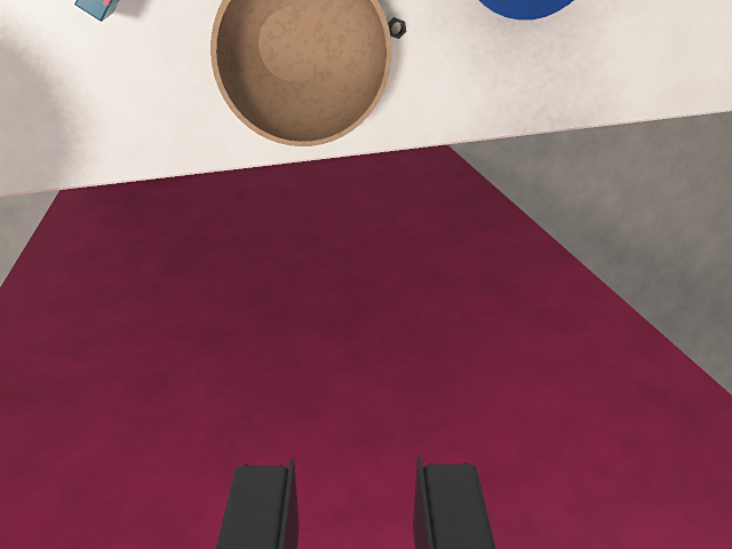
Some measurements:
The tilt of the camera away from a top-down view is 32 degrees.
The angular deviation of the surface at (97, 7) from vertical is 89 degrees.
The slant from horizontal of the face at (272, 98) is 45 degrees.
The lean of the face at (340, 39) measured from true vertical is 52 degrees.
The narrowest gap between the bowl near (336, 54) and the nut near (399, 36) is 1.9cm.
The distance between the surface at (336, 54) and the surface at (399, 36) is 3.7cm.
